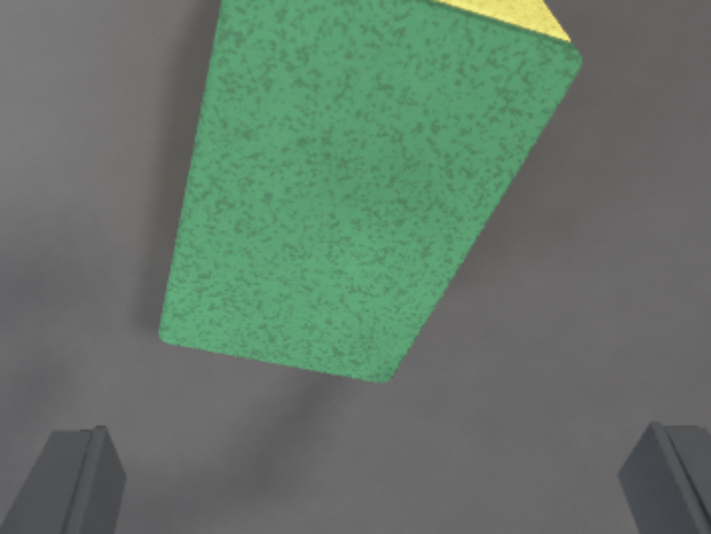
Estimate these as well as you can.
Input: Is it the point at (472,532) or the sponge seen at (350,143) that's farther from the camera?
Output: The point at (472,532) is the more distant one.
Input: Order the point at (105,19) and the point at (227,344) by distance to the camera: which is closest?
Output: The point at (105,19) is in front.
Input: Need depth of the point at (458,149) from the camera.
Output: The camera is 13.2 cm from the point at (458,149).
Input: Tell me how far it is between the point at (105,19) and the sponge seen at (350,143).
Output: About 6.5 cm.
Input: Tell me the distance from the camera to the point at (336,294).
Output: Looks like 15.7 cm.
